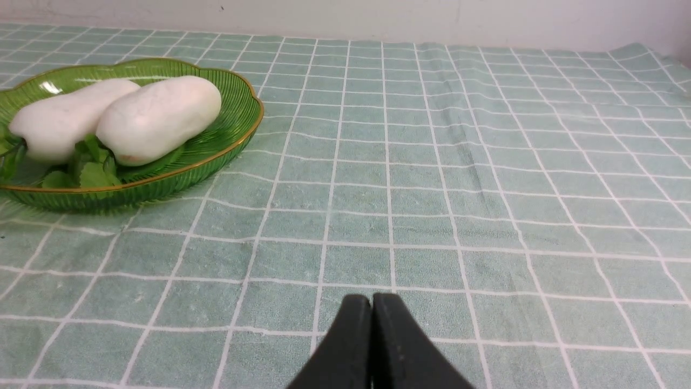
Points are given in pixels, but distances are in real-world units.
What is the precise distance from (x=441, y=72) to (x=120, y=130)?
0.408 metres

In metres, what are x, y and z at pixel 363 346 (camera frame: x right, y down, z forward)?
(0.001, 0.026, 0.089)

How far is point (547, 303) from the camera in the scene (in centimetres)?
30.9

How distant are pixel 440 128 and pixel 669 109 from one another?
28.3 centimetres

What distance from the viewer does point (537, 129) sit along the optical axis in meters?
0.511

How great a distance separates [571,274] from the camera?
33.1 centimetres

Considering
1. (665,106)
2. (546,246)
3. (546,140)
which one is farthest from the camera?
(665,106)

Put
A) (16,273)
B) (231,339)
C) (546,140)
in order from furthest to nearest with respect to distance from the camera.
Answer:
(546,140) → (16,273) → (231,339)

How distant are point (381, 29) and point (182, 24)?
297mm

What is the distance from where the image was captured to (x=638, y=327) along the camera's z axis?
11.67 inches

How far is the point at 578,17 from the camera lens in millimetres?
701

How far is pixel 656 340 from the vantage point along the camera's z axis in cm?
28.8

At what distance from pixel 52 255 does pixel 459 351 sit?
26.8 centimetres

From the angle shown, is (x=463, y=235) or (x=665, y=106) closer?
(x=463, y=235)

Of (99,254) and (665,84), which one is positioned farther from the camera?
(665,84)

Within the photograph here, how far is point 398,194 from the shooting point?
0.402m

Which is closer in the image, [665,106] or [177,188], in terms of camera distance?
[177,188]

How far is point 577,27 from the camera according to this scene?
2.327 ft

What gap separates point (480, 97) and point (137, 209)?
39.5cm

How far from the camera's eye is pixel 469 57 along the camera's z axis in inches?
27.11

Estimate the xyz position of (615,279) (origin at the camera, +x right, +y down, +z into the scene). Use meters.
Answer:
(0.174, 0.051, 0.330)

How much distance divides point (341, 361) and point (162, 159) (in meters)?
0.389

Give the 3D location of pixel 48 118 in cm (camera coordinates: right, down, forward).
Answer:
(-23.6, -6.6, 37.8)
